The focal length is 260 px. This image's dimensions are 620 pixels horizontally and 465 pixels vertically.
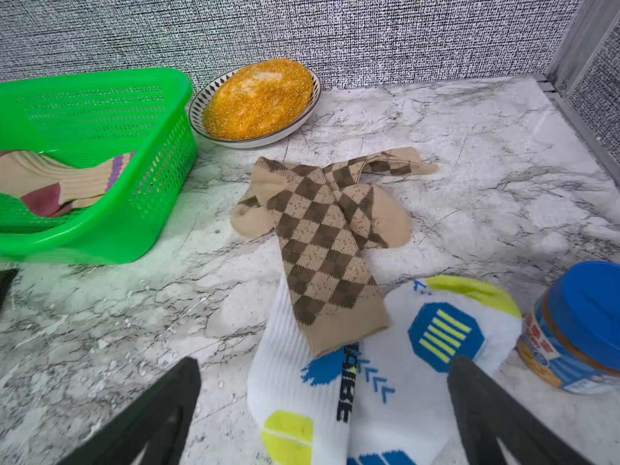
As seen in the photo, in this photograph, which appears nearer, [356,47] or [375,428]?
[375,428]

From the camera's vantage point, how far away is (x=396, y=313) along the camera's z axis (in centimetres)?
23.1

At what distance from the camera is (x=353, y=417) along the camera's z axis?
19.5 centimetres

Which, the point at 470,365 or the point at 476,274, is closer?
the point at 470,365

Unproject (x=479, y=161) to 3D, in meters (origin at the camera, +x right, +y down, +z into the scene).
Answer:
(0.222, -0.087, 0.326)

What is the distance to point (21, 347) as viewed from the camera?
0.923 ft

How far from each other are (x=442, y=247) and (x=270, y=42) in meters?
0.405

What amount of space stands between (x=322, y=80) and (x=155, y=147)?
30.4 centimetres

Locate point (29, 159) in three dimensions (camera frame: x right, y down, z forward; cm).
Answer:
(-40.9, -10.0, 40.1)

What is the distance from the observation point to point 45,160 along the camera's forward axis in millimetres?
410

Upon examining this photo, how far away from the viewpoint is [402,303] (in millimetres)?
233

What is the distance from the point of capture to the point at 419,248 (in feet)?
0.903

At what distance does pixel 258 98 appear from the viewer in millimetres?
350

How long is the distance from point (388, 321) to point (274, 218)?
0.154 meters

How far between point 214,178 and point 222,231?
89 millimetres

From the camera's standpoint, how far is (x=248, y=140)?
351mm

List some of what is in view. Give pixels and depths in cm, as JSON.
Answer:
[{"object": "white sock", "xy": [283, 362], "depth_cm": 22.1}]

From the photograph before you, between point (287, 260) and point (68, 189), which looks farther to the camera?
point (68, 189)
